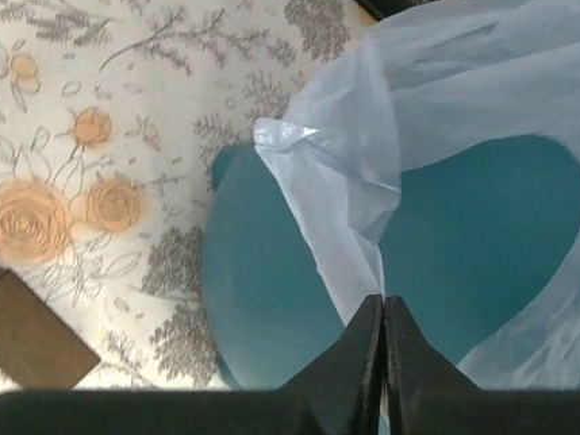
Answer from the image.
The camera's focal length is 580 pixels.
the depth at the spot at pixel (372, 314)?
approx. 12.7 cm
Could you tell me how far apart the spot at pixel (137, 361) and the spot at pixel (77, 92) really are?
approx. 13.8 cm
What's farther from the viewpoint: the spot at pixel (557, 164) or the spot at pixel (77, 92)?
the spot at pixel (77, 92)
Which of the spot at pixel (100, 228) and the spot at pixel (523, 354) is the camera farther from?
the spot at pixel (100, 228)
